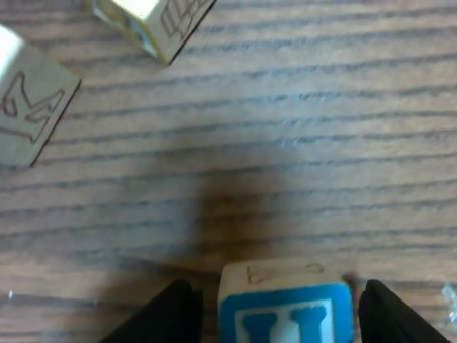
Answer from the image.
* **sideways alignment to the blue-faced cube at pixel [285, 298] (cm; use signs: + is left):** -0.5
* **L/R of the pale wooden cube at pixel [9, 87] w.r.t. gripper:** left
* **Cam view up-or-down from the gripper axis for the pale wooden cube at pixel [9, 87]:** up
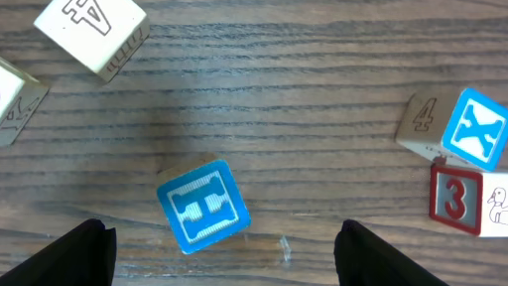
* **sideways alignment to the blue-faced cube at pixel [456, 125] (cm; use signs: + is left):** -10.9
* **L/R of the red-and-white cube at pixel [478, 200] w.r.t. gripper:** right
